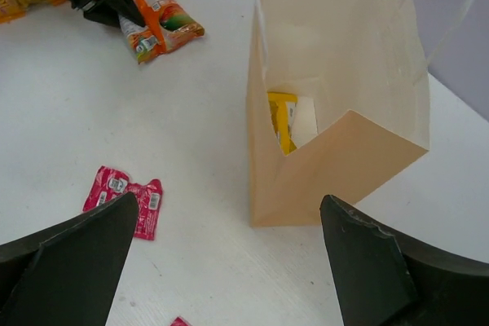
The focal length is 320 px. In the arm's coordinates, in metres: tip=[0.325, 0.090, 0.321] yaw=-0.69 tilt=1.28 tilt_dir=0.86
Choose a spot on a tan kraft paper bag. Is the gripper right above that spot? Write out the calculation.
Tan kraft paper bag: pixel (341, 39)
Going straight down, the gripper lands at: (222, 265)
Error right in the image ≈ 0.129 m
Error up in the image ≈ 0.240 m
Image right, in the arm's axes = (cos(yaw), sin(yaw)) = (cos(-0.69), sin(-0.69)) = (0.771, -0.637)
Image up, in the arm's axes = (-sin(yaw), cos(yaw)) = (0.637, 0.771)
Move = error right × image right + error up × image up = 0.129 × (0.771, -0.637) + 0.240 × (0.637, 0.771) = (0.252, 0.103) m
Goal = tip + move = (0.325, 0.090) + (0.252, 0.103) = (0.577, 0.193) m
Length of the move = √(0.252² + 0.103²) = 0.272 m
Lined up (within 0.02 m)? 0.272 ≥ 0.02, so no
